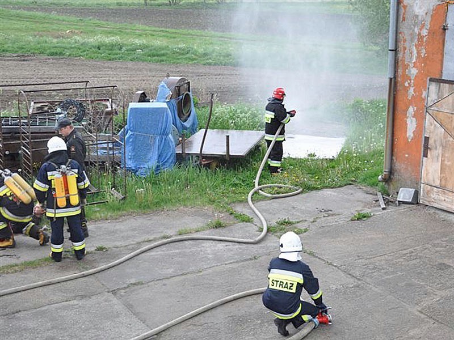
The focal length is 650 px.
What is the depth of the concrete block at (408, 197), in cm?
1073.4
